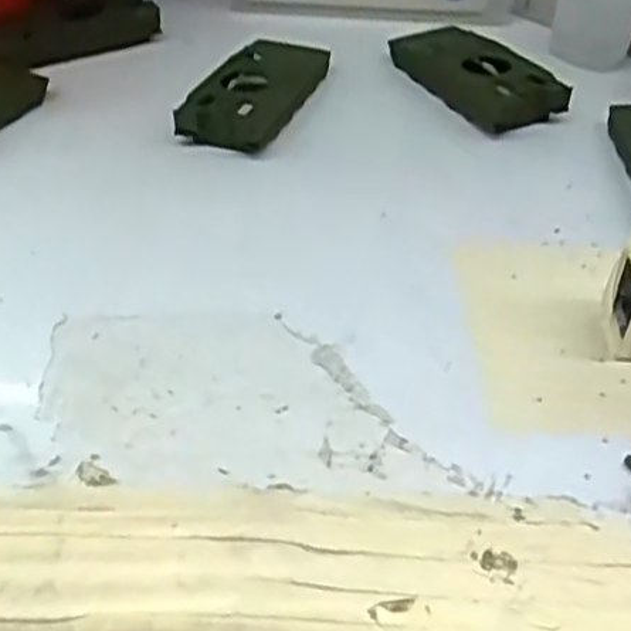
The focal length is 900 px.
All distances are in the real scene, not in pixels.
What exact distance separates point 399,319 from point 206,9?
12.72 inches

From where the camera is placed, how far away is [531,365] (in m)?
0.34

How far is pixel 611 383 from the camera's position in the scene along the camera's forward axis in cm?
33.4

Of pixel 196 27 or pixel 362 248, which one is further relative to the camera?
pixel 196 27

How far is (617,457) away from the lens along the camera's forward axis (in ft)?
1.01

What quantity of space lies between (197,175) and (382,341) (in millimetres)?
141

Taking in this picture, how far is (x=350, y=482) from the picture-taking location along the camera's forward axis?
0.978 feet

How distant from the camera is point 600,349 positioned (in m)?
0.35

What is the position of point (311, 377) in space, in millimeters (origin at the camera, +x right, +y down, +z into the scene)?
(-2, 23, 335)

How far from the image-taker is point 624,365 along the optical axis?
34.1 centimetres

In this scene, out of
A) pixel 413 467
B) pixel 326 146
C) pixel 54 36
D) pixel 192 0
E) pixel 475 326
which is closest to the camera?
pixel 413 467

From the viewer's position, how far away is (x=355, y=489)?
0.971ft

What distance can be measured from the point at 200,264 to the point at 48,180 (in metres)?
0.10

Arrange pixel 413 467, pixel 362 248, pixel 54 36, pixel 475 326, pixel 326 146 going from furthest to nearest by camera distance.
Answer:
pixel 54 36 > pixel 326 146 > pixel 362 248 > pixel 475 326 > pixel 413 467

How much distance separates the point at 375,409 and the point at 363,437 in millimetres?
14

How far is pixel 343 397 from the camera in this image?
12.88 inches

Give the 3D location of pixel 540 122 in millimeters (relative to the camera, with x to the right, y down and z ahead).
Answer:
(116, -99, 475)

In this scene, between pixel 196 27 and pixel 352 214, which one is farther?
pixel 196 27

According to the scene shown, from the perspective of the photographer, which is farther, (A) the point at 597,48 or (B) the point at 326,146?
(A) the point at 597,48

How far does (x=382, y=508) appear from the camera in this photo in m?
0.29

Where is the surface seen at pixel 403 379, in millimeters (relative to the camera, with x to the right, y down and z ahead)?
(32, 23, 331)

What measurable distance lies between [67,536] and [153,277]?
0.433ft

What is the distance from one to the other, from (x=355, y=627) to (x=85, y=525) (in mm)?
89
